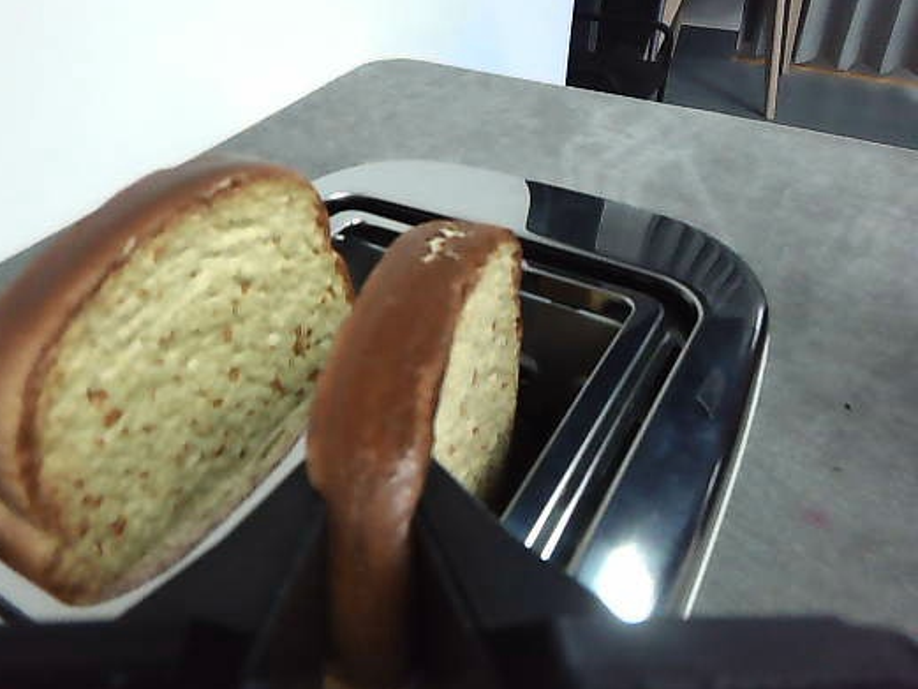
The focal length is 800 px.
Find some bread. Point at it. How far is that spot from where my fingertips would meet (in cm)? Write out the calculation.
Where the fingertips would meet: pixel (366, 465), depth ≈ 13.3 cm
Bread: pixel (136, 381), depth ≈ 16.3 cm
Forward = object depth - fingertip depth = 16.3 - 13.3 = 3.0 cm
Right of the fingertips ≈ -4.7 cm
Down from the fingertips ≈ -1.1 cm
Distance = √(forward² + right² + down²) = √(3.0² + (-4.7)² + (-1.1)²) = 5.7 cm
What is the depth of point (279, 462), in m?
0.181
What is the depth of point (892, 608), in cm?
33.7
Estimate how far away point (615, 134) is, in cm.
73.0
